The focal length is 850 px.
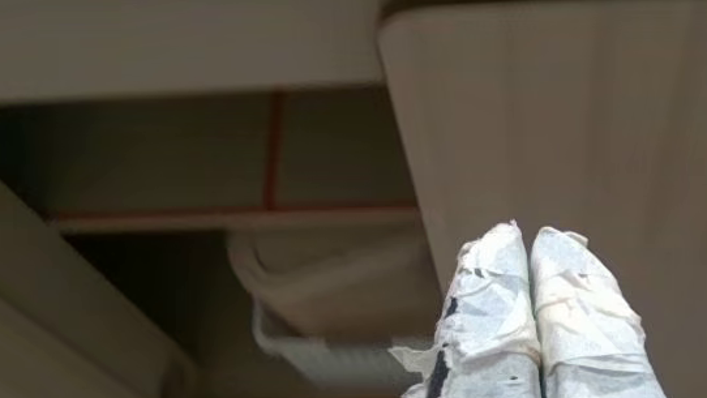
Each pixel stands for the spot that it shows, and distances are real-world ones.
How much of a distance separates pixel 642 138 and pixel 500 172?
88mm

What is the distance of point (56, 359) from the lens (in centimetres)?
85.8

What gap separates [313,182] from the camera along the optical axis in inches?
33.14

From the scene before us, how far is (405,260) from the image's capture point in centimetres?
89.6

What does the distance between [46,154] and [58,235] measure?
8.5 centimetres

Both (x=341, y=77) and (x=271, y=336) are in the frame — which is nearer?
(x=341, y=77)

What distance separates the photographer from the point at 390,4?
41.0 centimetres

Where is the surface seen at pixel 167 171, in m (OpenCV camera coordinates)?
(-0.178, -0.024, 0.874)

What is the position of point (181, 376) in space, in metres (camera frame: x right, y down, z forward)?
(-0.222, 0.235, 1.134)

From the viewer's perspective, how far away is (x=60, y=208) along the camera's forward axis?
0.865m

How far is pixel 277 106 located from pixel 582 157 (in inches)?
17.97

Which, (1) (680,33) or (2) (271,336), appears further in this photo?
(2) (271,336)

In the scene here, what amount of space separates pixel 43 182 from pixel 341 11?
0.552m

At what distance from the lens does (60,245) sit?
0.876 m

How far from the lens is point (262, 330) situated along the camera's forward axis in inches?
39.49

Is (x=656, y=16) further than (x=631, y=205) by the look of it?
No

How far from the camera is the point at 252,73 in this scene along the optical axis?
0.471 meters

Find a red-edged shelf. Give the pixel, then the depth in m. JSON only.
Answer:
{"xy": [232, 217], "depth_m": 0.839}
